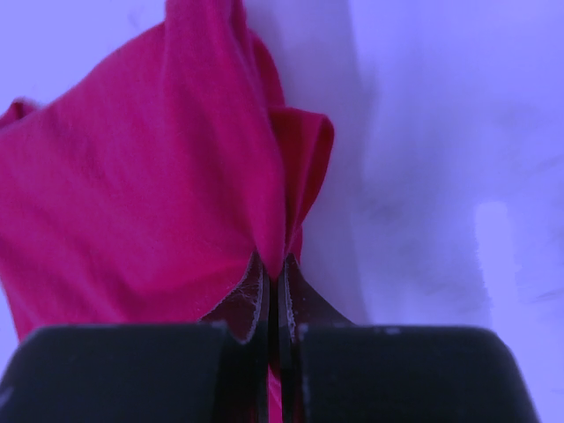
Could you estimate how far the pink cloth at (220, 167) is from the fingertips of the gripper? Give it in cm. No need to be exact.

5 centimeters

